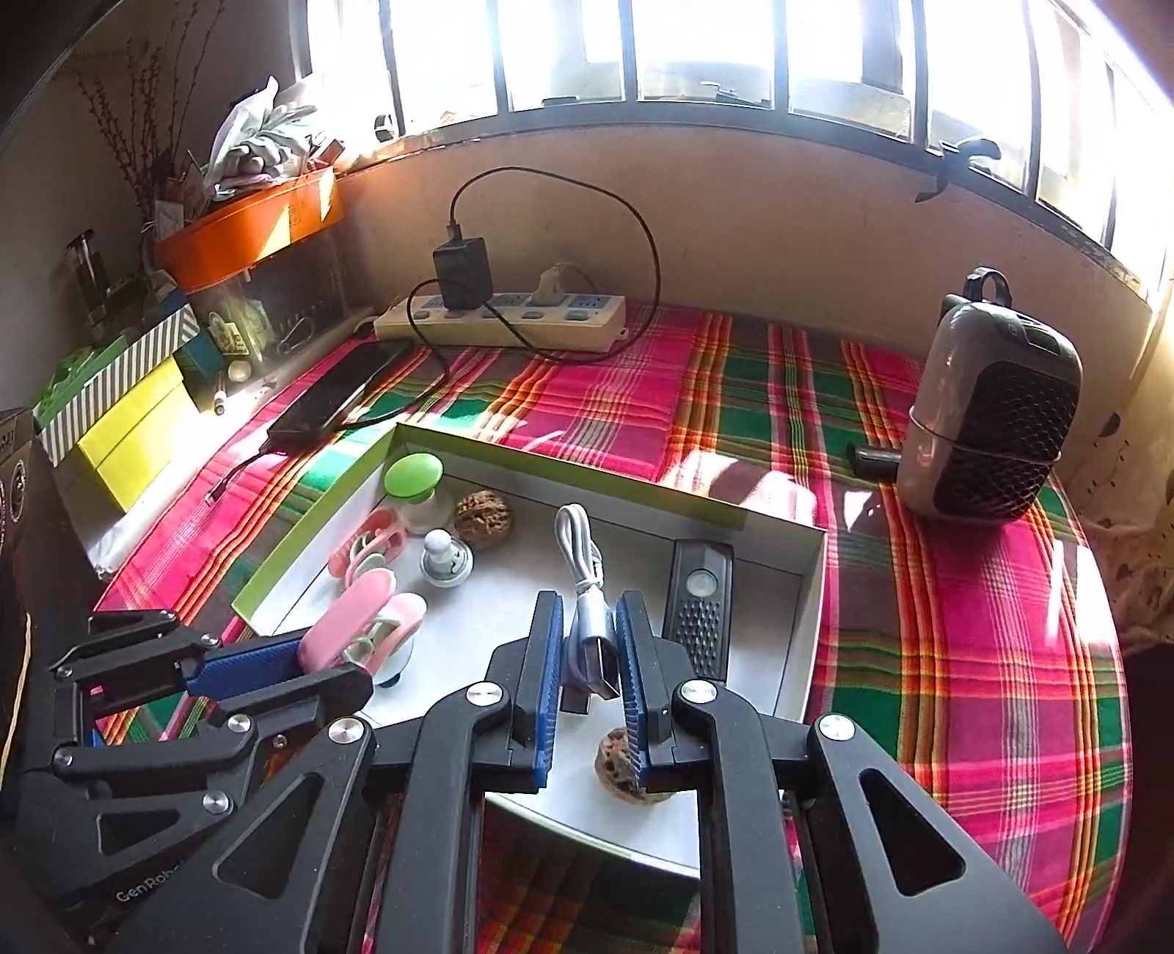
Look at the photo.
The black remote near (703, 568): which way does the walnut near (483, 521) have to move to get there, right or left? right
Is the walnut narrow enough for the fingers, given they open to 1.3 centimeters? Answer yes or no. no
